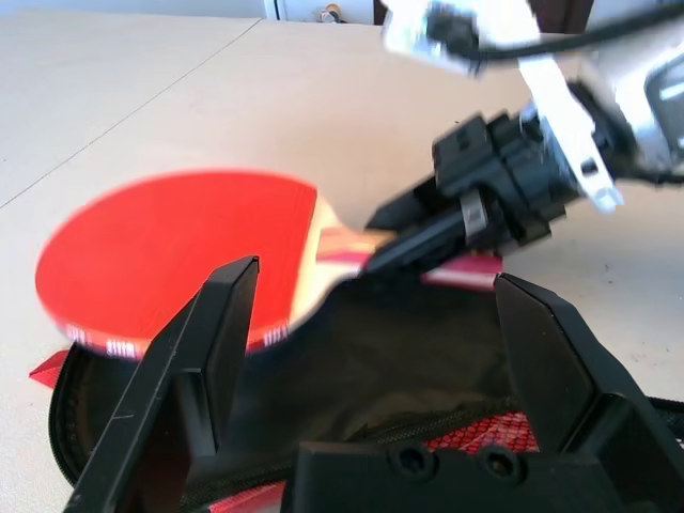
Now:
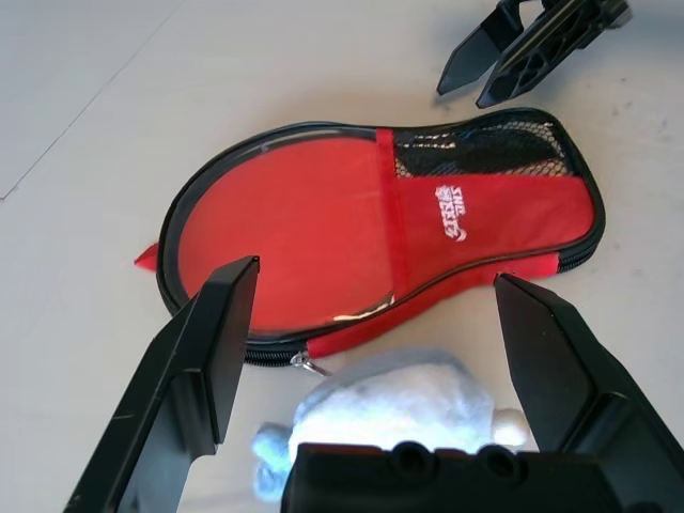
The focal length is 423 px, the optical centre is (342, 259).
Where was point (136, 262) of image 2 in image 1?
[31, 374]
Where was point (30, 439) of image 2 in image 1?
out of view
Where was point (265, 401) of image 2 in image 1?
out of view
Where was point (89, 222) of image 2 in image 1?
out of view
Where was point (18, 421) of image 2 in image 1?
out of view
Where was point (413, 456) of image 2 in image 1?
on the gripper
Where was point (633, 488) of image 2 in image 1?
on the gripper
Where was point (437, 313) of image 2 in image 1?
hidden
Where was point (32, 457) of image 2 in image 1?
out of view
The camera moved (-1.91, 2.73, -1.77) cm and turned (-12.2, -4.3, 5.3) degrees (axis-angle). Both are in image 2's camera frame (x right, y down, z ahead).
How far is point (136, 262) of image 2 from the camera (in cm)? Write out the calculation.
In image 1: (31, 374)
Lens distortion: small
With the camera's turn undone = (31, 374) rotated by (12.2, 4.3, -5.3) degrees = (95, 302)
Shift in x = 95 − 136 = -41 px
Pixels from centre = 95 − 342 = -247 px
Depth = (focal length × move right − pixels from centre × move ahead) ÷ shift = (423 × (-1.91) − (-247) × (-1.77)) ÷ (-41) = (-807.93 − 437.19) ÷ (-41) = -1245.12 ÷ (-41) = 30.4 cm
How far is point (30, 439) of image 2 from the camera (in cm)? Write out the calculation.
In image 1: out of view, so can't triangulate
Estimated depth ≈ 23.9 cm
